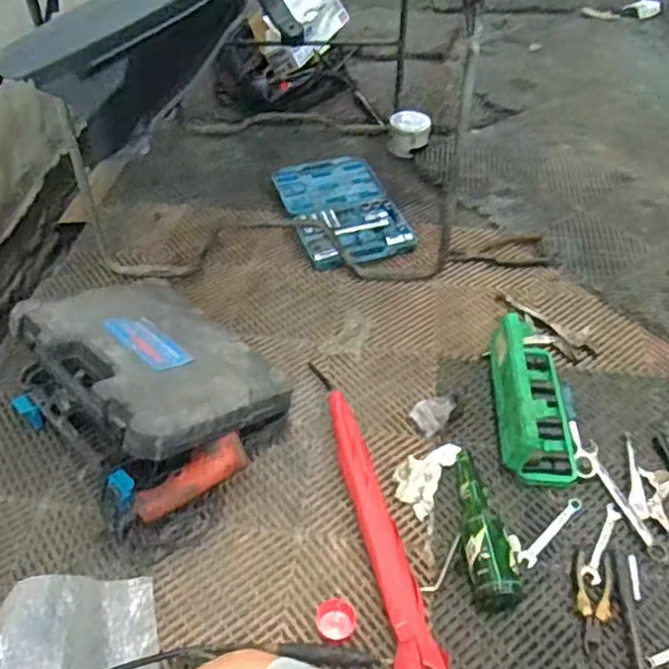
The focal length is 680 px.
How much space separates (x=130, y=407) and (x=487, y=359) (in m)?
0.67

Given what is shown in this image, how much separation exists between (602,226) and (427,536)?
0.84 m

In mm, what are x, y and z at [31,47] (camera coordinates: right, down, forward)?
(-311, -295, 694)

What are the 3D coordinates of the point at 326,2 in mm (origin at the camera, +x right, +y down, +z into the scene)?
(-26, -1018, 2075)

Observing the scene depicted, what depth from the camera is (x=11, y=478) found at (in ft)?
3.60

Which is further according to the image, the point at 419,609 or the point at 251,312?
the point at 251,312

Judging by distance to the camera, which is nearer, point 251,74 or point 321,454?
point 321,454

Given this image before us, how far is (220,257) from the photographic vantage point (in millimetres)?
1479

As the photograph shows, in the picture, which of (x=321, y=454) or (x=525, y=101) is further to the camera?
(x=525, y=101)

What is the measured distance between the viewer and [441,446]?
1.13m

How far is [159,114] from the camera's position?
1928 millimetres

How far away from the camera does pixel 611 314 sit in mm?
1365

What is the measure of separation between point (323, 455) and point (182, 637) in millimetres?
348

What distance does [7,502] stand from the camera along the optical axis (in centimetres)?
107.3

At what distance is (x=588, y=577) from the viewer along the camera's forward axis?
973mm

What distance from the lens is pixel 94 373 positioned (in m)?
1.05

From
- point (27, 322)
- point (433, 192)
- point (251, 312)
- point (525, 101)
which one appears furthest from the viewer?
point (525, 101)

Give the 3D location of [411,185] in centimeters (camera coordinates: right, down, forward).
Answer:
(18.7, -36.3, 165.2)

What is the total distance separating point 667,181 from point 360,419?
3.301 ft

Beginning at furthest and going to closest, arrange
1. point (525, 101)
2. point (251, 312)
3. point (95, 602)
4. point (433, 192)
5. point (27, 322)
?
point (525, 101), point (433, 192), point (251, 312), point (27, 322), point (95, 602)

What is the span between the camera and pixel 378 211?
5.142 feet

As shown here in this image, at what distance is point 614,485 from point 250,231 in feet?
3.00

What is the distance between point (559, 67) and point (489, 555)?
1.76 m
